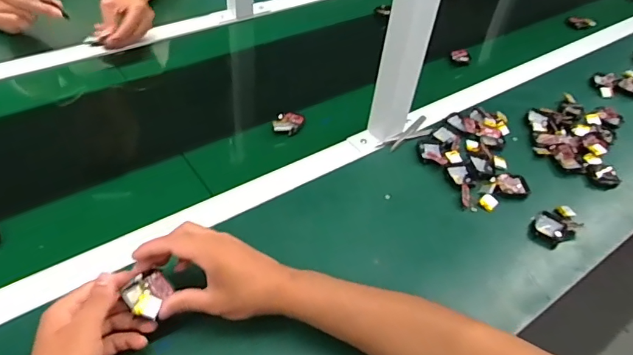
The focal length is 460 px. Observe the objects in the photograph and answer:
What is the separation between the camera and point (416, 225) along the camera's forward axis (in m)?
0.570

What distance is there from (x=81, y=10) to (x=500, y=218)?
2.977ft

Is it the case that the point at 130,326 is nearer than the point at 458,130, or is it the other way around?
the point at 130,326

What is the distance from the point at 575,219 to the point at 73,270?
0.622 metres

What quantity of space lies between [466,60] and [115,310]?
2.228 ft

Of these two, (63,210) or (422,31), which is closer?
(422,31)

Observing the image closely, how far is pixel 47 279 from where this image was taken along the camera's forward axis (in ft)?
1.716

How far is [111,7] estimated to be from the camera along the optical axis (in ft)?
2.510

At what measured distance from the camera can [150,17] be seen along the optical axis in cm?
77.2

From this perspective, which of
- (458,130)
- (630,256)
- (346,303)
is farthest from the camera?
(630,256)

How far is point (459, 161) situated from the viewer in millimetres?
650

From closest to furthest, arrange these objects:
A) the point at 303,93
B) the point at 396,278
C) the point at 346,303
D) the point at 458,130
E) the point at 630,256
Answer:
the point at 346,303
the point at 396,278
the point at 458,130
the point at 303,93
the point at 630,256

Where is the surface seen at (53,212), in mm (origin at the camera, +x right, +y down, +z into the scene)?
(-612, 82, 1075)

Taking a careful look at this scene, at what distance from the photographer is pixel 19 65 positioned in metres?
0.718

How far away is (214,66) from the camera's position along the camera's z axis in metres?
1.367

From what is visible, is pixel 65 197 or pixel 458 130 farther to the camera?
pixel 65 197

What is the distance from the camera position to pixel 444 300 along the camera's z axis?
53.3cm

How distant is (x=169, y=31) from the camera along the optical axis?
2.795 ft

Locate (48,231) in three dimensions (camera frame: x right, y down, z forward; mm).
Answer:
(-624, 125, 1074)

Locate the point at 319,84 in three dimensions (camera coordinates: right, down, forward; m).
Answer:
(0.006, -0.198, 0.985)

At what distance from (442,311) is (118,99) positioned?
956mm

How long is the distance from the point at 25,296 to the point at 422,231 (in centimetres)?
45.1

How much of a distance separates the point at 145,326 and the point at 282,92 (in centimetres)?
67.5
